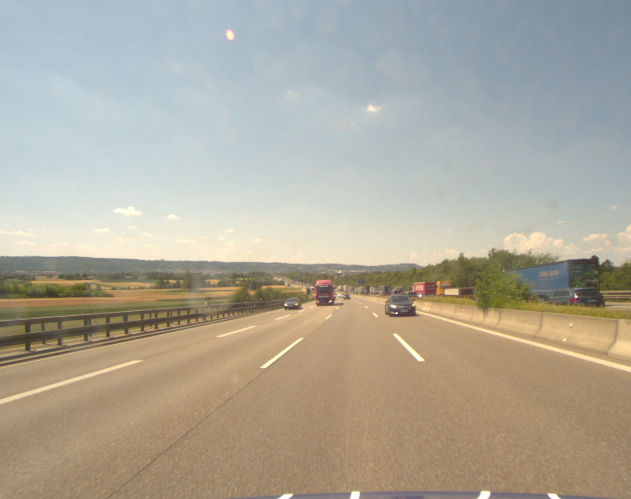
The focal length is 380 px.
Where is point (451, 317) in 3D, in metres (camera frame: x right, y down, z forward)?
(8.07, 4.01, 21.60)

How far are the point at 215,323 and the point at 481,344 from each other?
19510mm

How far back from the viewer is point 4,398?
7.62 metres

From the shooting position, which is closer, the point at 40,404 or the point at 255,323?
the point at 40,404

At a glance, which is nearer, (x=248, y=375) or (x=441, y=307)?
(x=248, y=375)

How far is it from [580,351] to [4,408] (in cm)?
1196

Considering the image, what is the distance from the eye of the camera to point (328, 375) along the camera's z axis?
7.83 m

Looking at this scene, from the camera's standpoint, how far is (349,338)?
1428 centimetres

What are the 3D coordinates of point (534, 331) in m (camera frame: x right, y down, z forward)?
(7.02, 2.59, 11.36)

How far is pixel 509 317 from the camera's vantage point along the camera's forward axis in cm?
1356

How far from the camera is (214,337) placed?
17470 millimetres

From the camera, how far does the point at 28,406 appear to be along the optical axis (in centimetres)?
689

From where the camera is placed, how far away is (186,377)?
28.1ft

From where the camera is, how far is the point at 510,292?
15.4 metres

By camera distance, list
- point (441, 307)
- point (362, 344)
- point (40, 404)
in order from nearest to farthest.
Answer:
point (40, 404) → point (362, 344) → point (441, 307)

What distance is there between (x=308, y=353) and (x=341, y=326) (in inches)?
359

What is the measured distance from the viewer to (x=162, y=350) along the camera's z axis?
13.7 m

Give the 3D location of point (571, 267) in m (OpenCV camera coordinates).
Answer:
(20.78, 1.43, 29.08)

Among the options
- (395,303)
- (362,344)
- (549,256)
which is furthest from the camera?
(549,256)

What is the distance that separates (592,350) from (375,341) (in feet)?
21.5

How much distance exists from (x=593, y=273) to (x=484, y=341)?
24460mm

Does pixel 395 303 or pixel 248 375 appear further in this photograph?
pixel 395 303

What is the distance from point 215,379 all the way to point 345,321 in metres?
16.4
